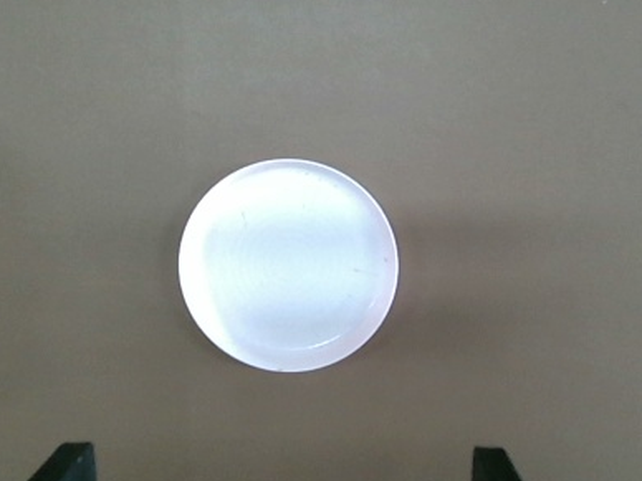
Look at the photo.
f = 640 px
- point (x=133, y=52) range from camera (centimeters): 52.8
- measured depth of point (x=606, y=95) (centimeters): 53.0
- point (x=566, y=187) depth (centimeters): 54.5
- real distance point (x=179, y=75) to point (x=133, y=52) (centimeters): 4.2
